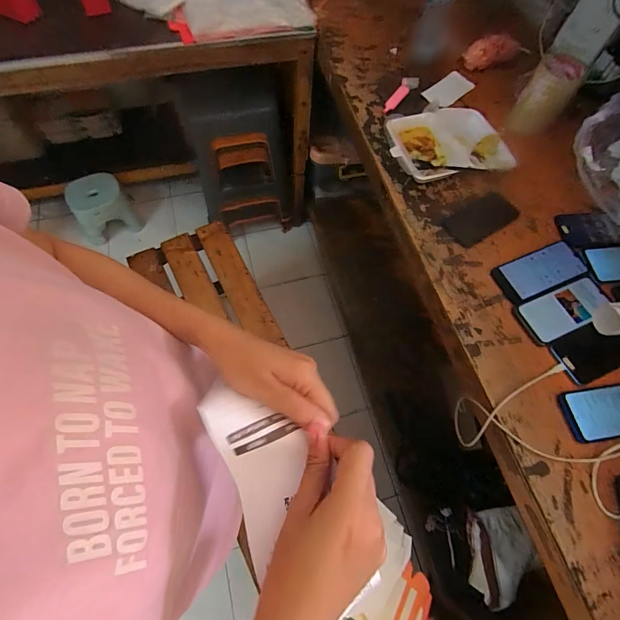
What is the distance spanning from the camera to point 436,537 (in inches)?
37.10

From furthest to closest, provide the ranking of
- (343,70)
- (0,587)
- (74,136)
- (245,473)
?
1. (74,136)
2. (343,70)
3. (245,473)
4. (0,587)

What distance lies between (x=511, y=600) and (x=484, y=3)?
153.3 cm

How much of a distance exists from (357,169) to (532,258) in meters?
0.77

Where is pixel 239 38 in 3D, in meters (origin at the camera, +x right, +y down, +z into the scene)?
(-0.177, -0.682, 0.857)

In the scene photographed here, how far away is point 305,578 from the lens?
0.613ft

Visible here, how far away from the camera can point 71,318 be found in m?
0.20

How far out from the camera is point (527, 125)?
737mm

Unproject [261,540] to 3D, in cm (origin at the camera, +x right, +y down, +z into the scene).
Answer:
(-3.3, 15.7, 23.1)

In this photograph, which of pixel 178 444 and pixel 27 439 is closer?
pixel 27 439

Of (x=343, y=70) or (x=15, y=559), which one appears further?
(x=343, y=70)

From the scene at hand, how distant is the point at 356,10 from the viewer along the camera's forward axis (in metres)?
1.01

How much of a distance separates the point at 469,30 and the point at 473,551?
1.45m

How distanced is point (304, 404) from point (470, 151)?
70.3 cm

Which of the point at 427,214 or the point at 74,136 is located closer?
the point at 427,214

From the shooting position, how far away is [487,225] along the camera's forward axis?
67.1 centimetres

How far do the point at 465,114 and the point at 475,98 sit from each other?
18.6 cm

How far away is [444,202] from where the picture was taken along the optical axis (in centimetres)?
69.6

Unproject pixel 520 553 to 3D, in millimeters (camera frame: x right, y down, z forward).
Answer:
(469, 543, 758)

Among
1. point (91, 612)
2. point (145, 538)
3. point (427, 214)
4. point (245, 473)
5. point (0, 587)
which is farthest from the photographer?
point (427, 214)

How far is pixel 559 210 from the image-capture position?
0.69 metres

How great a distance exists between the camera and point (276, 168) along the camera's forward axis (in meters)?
1.33

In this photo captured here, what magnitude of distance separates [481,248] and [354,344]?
81.0cm
